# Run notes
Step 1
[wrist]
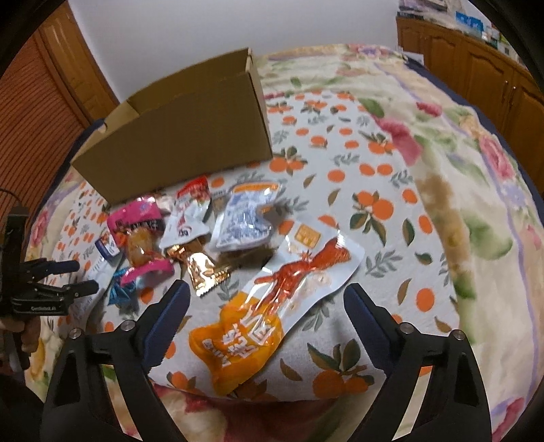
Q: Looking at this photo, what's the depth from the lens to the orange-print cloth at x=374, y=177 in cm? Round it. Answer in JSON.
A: {"value_cm": 22}
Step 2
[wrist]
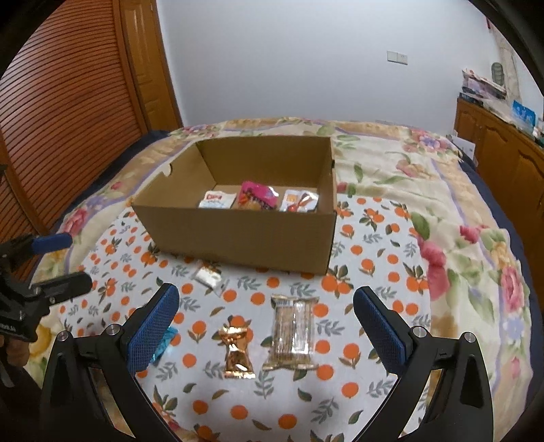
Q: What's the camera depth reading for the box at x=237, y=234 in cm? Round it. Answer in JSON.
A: {"value_cm": 27}
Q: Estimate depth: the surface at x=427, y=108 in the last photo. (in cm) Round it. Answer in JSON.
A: {"value_cm": 114}
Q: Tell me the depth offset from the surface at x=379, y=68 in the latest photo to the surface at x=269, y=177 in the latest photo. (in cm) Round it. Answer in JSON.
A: {"value_cm": -61}
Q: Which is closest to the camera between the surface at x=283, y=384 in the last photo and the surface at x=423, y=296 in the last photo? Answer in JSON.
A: {"value": "surface at x=283, y=384 in the last photo"}
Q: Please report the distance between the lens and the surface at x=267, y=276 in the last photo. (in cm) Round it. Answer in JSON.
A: {"value_cm": 31}
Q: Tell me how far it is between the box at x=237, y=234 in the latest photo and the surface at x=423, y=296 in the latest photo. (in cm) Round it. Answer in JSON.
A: {"value_cm": 29}
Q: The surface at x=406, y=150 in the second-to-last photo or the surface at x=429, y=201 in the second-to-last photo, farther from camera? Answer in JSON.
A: {"value": "surface at x=406, y=150 in the second-to-last photo"}
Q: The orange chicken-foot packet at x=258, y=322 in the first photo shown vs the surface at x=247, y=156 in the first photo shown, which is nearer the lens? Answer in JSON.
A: {"value": "orange chicken-foot packet at x=258, y=322 in the first photo shown"}
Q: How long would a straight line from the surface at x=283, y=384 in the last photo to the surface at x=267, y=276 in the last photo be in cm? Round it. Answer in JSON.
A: {"value_cm": 16}
